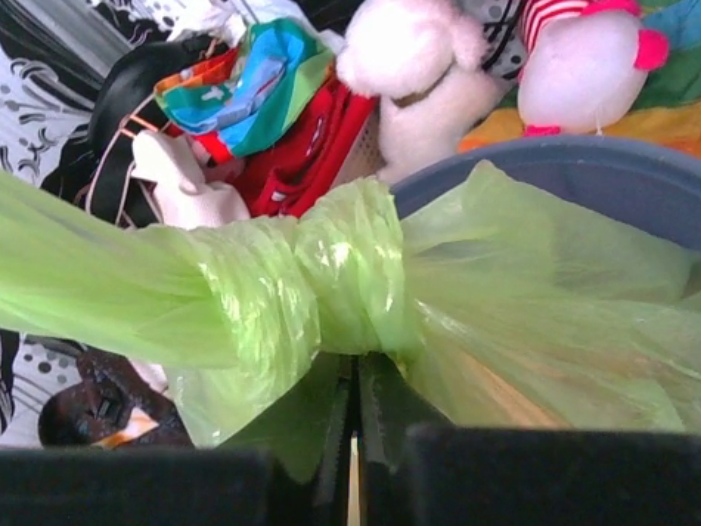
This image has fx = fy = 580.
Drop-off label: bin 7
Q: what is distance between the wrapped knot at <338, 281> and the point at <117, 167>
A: 61.8 cm
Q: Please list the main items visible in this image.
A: A green plastic bag, a dark rounded container, plush toys, and assorted fabric items are visible.
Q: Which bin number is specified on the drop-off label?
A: Bin 7.
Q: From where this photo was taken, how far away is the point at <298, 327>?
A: 13.2 cm
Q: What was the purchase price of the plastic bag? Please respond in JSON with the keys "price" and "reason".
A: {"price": null, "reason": "The purchase price cannot be determined from the photograph."}
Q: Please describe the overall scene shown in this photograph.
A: A translucent plastic material is twisted and tied across the middle of the view, in front of a container with a curved rim. Behind it lies a cluttered assortment of soft toys and colourful cloth on a black and white patterned surface. Dark gripper parts are visible along the lower edge.
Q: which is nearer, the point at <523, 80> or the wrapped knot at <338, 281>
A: the wrapped knot at <338, 281>
